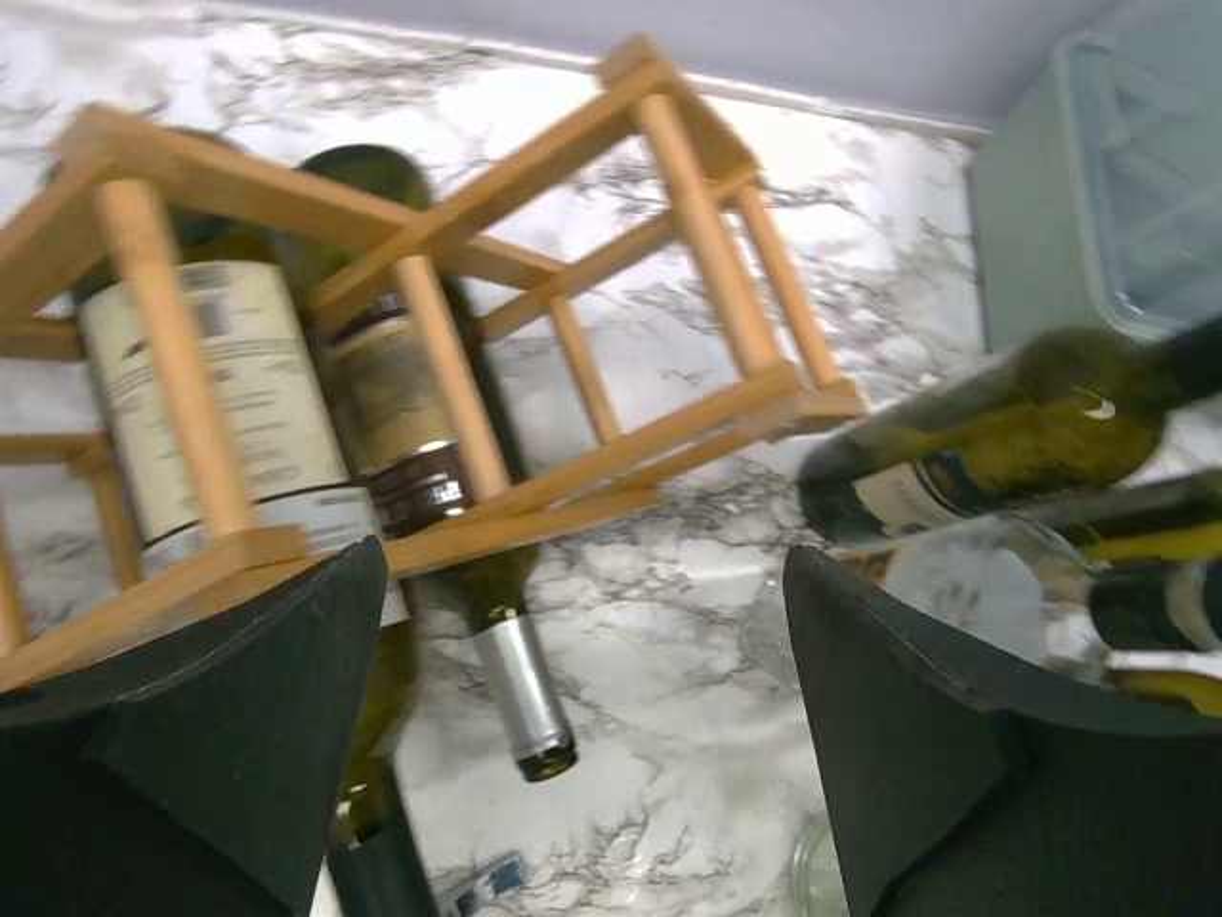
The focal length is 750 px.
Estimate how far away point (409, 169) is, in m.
0.35
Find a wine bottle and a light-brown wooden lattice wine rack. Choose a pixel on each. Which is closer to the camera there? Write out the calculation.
Wine bottle: at (1062, 415), depth ≈ 30.1 cm
Light-brown wooden lattice wine rack: at (128, 167), depth ≈ 18.2 cm
Comparison: 18.2 < 30.1
Closer to the camera: light-brown wooden lattice wine rack
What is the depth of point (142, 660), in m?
0.09
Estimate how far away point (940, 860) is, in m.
0.08
